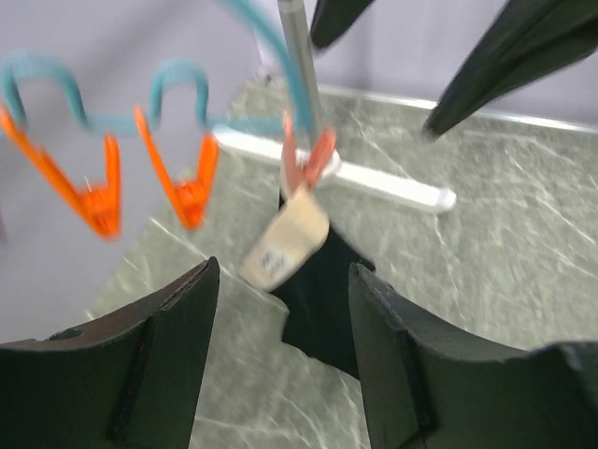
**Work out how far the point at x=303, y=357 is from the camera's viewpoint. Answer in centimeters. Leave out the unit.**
40.1

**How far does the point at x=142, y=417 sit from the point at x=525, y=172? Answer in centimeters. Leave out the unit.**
55.9

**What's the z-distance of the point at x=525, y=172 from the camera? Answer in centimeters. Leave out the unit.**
50.0

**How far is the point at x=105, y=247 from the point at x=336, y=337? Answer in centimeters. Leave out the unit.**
31.6

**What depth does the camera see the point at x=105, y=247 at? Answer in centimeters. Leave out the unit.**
47.2

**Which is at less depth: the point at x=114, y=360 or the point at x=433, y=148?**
point at x=114, y=360

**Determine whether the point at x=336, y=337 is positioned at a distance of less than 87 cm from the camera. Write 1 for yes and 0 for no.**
1

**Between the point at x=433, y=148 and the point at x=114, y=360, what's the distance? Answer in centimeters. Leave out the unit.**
55.0

